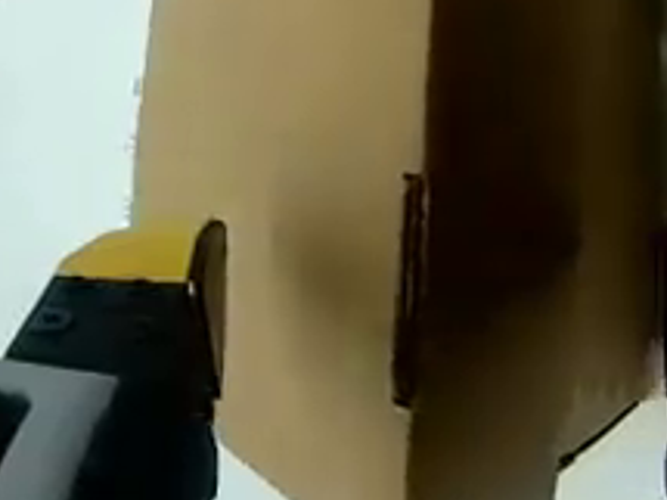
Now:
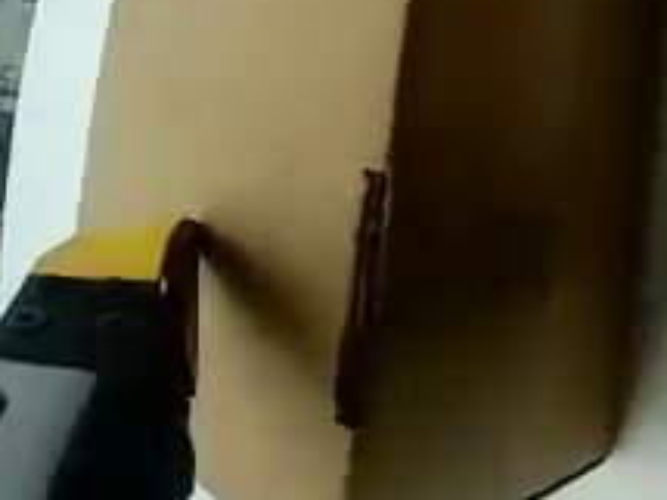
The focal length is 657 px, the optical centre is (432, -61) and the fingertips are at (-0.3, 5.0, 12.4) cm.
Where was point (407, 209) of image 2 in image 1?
[443, 206]
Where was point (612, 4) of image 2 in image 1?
[615, 19]
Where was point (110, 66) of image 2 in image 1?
[152, 77]
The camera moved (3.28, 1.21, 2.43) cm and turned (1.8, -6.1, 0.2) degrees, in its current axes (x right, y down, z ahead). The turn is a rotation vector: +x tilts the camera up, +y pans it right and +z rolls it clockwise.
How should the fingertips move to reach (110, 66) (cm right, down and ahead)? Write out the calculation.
Same point in image 1: (152, 77)
Lens distortion: too large to triangulate
Depth ≈ 17.4 cm
Right of the camera ≈ -9.5 cm
Down from the camera ≈ 3.7 cm
From the fingertips = (right, down, depth) − fingertips = (-9.5, 3.7, 17.4) − (-0.3, 5.0, 12.4) = (-9.2, -1.3, 5.0) cm
Would the fingertips close on that exact spot? no
